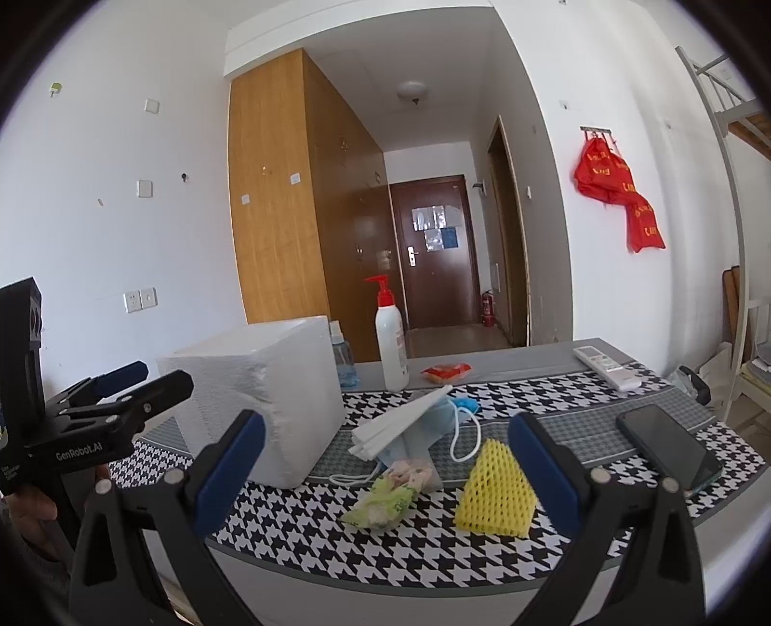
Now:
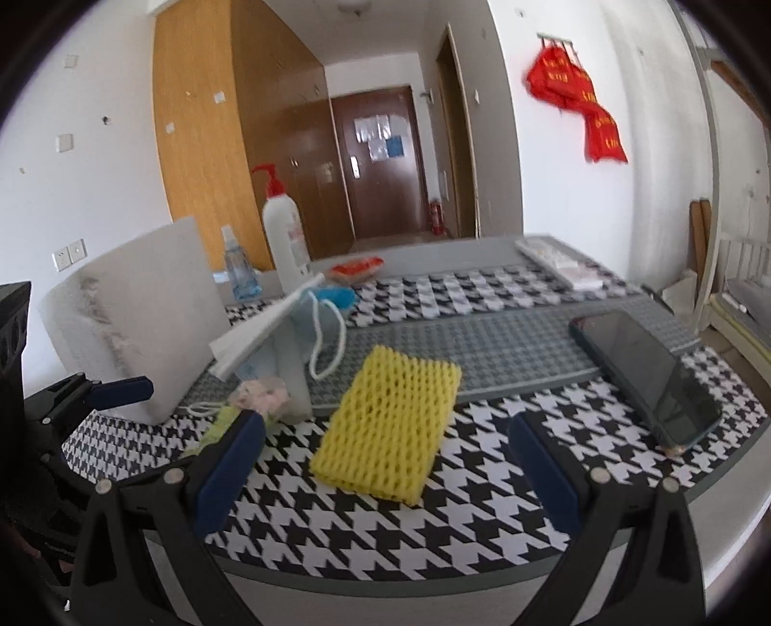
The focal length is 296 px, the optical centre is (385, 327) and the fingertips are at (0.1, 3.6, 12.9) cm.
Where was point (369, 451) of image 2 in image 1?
[495, 506]
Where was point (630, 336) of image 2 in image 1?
[659, 422]
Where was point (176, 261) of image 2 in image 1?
[315, 355]
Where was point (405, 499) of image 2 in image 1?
[519, 533]
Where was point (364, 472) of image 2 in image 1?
[494, 518]
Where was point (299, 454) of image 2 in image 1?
[437, 513]
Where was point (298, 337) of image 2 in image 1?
[423, 429]
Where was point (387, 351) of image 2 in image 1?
[496, 443]
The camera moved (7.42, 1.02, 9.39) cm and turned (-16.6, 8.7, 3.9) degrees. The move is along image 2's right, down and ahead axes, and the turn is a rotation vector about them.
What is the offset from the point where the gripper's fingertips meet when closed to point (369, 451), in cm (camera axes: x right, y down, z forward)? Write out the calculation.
Match in image 1: (495, 506)
Lens distortion: too large to triangulate
Depth ≈ 15.5 cm
Right of the camera ≈ -0.9 cm
Down from the camera ≈ 6.9 cm
Offset = (right, down, depth) - fingertips = (-0.9, 6.9, 15.5) - (0.1, 3.6, 12.9) = (-1.0, 3.3, 2.6) cm
Between the fingers? no
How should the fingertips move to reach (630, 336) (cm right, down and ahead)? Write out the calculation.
Match in image 1: (659, 422)
Lens distortion: too large to triangulate
Depth ≈ 19.3 cm
Right of the camera ≈ 21.4 cm
Down from the camera ≈ 0.8 cm
Offset = (right, down, depth) - fingertips = (21.4, 0.8, 19.3) - (0.1, 3.6, 12.9) = (21.3, -2.8, 6.4) cm
Between the fingers? no
